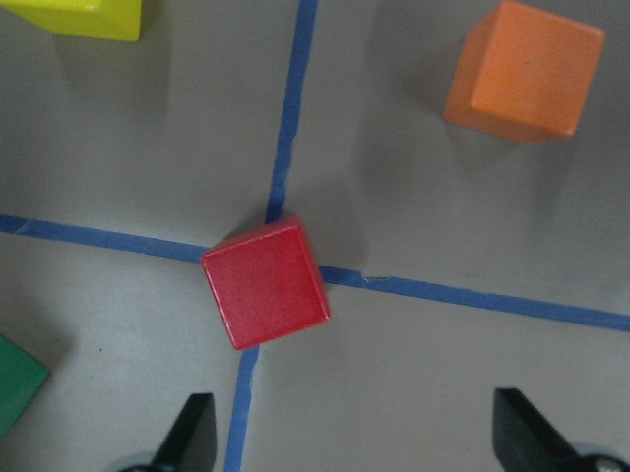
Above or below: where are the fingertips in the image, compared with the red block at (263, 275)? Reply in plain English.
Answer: The fingertips appear below the red block at (263, 275) in the image.
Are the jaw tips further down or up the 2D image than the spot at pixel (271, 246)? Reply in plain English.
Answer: The jaw tips are further down in the 2D image.
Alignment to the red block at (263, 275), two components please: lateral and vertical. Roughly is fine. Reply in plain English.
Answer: 37 mm to the left and 33 mm up, then it's aligned.
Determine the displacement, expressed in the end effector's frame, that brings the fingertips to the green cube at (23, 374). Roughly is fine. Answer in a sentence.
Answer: Move 175 mm to the left, 29 mm down and 88 mm forward.
